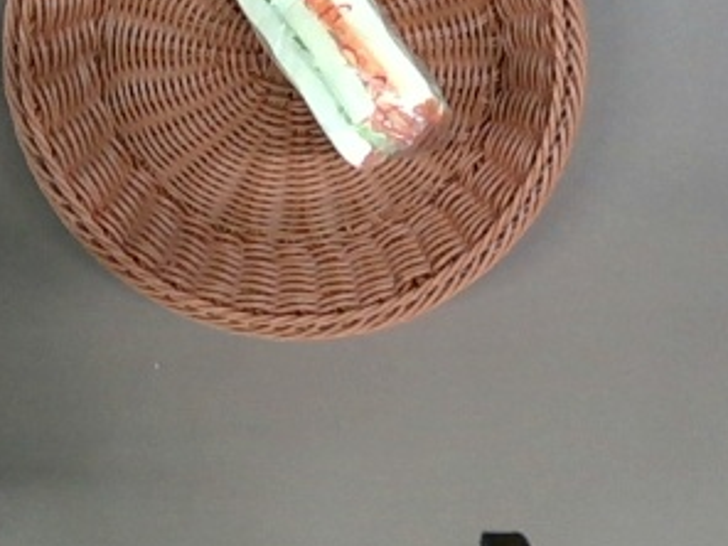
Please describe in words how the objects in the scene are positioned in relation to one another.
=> An item in shiny wrapping lies in a round woven basket, which rests on a grey surface.
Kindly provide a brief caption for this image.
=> Packaged item in a wicker basket
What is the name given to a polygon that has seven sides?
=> A heptagon
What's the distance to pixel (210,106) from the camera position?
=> 51.5 centimetres
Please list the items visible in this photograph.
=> Woven basket, wrapped food item, grey surface, small black object
